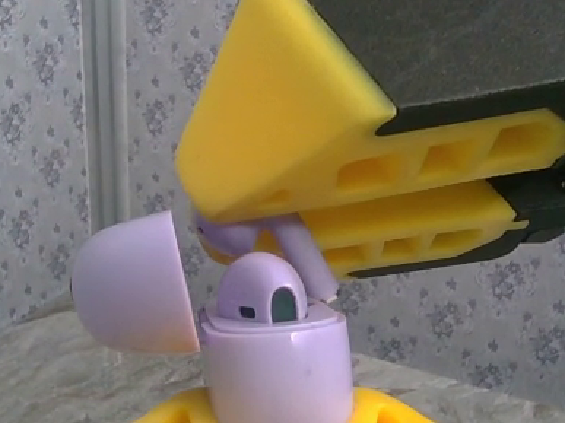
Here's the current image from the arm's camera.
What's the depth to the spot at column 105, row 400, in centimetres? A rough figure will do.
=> Approximately 55 cm.
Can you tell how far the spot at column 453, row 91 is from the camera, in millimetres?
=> Approximately 78 mm.
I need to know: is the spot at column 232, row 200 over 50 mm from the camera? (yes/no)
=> Yes.
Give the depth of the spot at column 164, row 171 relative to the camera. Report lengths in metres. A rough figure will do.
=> Approximately 0.78 m.
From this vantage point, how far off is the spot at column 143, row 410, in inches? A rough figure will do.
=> Approximately 21 in.
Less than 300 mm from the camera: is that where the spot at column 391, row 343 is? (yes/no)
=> No.
